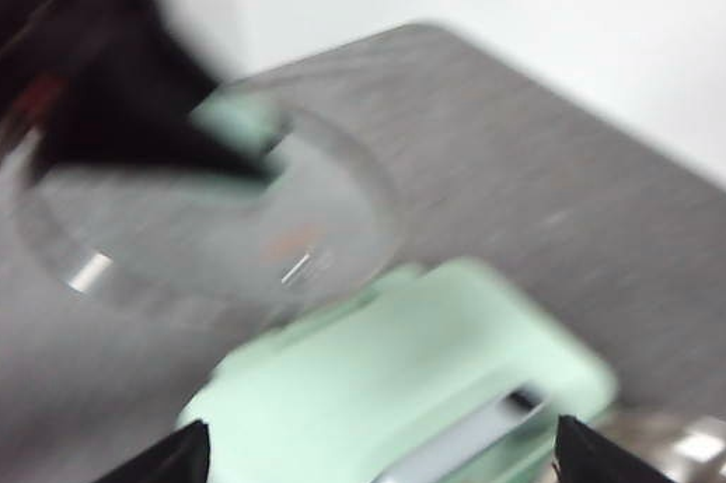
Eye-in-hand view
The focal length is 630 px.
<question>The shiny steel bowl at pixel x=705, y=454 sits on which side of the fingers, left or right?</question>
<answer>right</answer>
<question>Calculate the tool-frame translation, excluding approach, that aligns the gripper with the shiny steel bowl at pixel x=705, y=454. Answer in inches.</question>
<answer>6.7 right, 5.2 down</answer>
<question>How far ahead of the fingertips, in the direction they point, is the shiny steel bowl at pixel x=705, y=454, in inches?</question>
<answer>7.0</answer>
